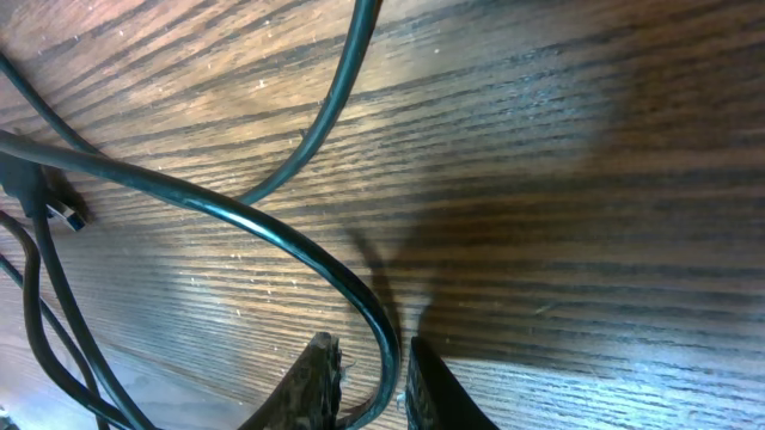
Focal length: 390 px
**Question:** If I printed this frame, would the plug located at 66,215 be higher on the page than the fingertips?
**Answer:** Yes

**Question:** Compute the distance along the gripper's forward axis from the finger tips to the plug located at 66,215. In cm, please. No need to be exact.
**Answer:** 7 cm

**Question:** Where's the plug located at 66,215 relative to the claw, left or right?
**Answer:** Left

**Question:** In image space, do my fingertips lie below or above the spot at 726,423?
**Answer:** Above

